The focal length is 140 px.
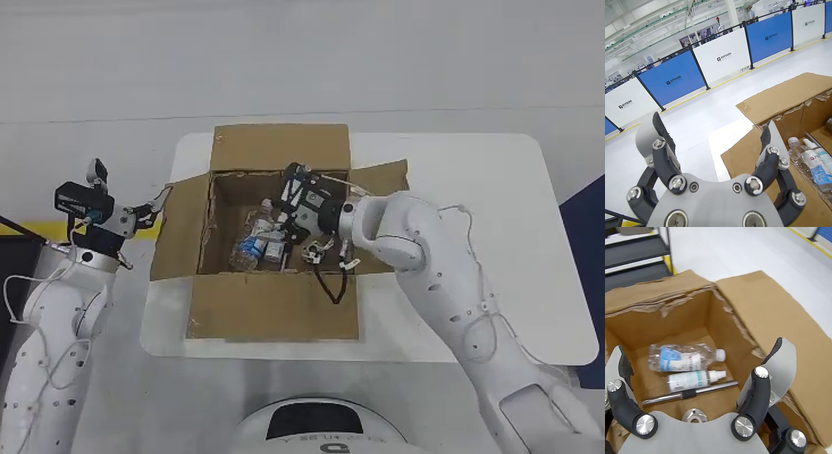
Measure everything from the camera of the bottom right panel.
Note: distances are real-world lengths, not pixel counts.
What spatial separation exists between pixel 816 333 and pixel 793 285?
1.646 meters

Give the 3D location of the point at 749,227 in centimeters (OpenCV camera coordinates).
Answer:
(54.1, -195.9, 228.5)

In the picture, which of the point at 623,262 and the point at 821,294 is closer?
the point at 623,262

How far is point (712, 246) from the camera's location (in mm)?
1887

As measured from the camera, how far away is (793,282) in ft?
5.508

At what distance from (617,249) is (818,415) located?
1648 millimetres

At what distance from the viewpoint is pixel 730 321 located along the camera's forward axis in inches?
11.05

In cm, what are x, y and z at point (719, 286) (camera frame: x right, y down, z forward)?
(-0.4, -11.5, 29.0)

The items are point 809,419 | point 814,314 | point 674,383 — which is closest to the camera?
point 809,419

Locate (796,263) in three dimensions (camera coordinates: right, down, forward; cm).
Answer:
(103.8, -103.0, 187.9)

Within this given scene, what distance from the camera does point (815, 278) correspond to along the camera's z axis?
177.0cm

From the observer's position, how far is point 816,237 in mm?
2251

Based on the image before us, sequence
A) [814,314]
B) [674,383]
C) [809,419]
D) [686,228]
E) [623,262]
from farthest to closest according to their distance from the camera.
[686,228]
[814,314]
[623,262]
[674,383]
[809,419]

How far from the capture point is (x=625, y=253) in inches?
41.01

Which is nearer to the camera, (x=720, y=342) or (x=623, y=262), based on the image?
(x=720, y=342)

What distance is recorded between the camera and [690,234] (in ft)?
6.427

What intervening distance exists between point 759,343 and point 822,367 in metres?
0.114

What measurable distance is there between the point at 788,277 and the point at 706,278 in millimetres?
1007

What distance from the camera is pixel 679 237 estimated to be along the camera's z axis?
1887 millimetres

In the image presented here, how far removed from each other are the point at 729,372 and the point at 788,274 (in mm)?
1843

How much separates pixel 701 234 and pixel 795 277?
1538 mm

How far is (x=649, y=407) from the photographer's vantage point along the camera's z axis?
0.948 feet

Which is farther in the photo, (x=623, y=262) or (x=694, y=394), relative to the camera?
(x=623, y=262)
